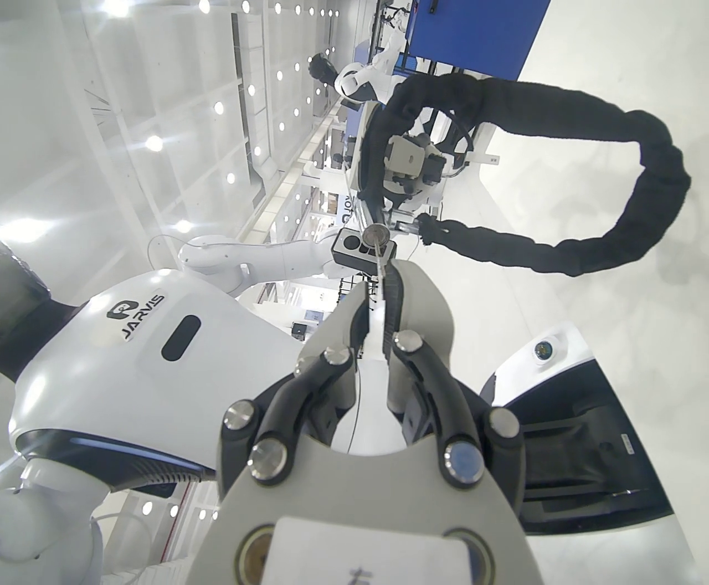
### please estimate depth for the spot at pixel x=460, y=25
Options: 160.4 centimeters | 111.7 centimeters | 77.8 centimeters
111.7 centimeters

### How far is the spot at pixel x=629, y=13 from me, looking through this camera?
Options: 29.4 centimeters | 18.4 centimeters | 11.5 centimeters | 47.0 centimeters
29.4 centimeters

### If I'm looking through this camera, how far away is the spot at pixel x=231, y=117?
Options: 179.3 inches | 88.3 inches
179.3 inches

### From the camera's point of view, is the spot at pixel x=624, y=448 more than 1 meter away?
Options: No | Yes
No

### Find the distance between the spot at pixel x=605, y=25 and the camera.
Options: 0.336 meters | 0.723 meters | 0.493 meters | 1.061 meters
0.336 meters

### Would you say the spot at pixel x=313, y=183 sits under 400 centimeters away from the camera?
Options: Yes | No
No

